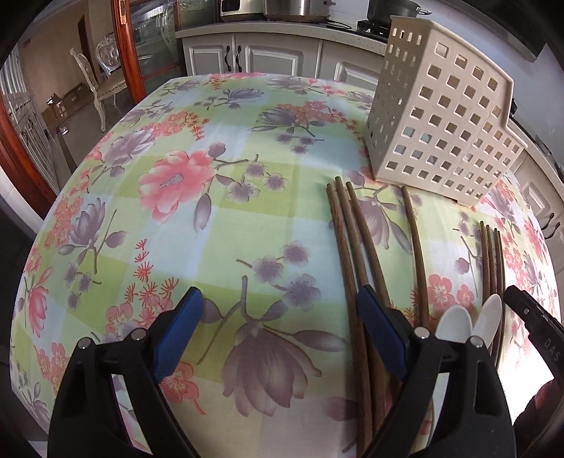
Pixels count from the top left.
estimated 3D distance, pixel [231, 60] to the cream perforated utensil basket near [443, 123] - 94 cm
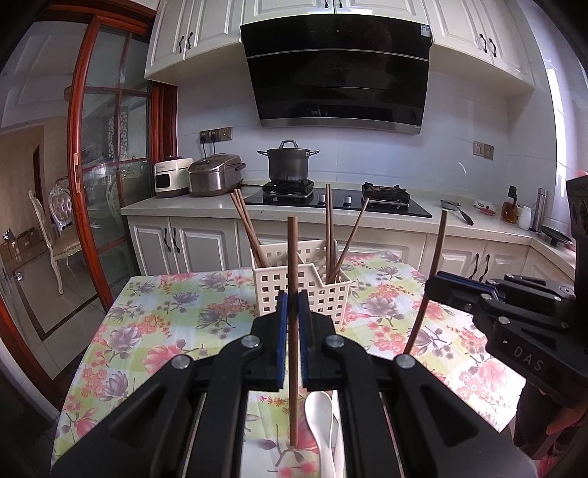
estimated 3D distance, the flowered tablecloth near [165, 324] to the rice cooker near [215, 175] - 88 cm
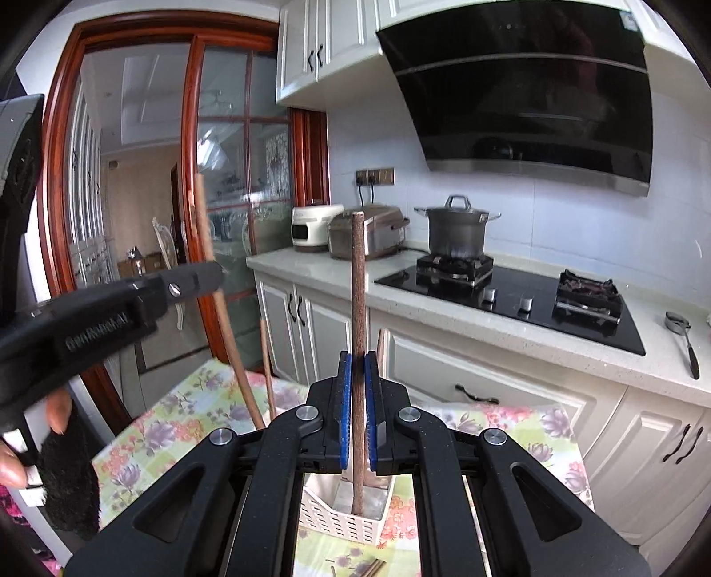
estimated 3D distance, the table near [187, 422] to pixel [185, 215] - 107 cm
